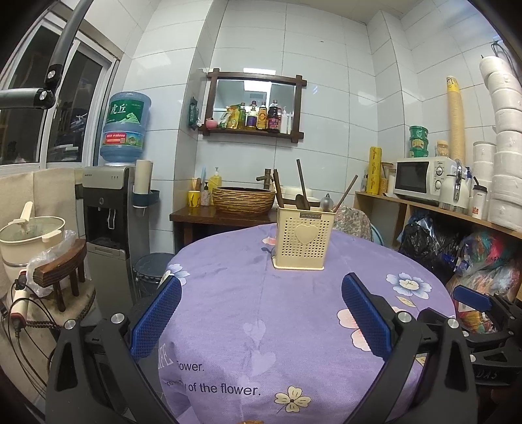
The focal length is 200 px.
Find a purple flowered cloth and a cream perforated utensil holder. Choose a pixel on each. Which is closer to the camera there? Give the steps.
Purple flowered cloth: at (261, 342), depth ≈ 24.5 cm
Cream perforated utensil holder: at (303, 231), depth ≈ 47.2 cm
Compare the depths: 24.5 < 47.2
Answer: purple flowered cloth
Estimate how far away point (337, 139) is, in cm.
143.4
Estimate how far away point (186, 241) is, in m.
1.07
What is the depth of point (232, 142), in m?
1.41
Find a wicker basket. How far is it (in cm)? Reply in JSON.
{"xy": [243, 201], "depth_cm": 105.9}
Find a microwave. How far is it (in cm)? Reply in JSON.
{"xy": [419, 177], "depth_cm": 87.7}
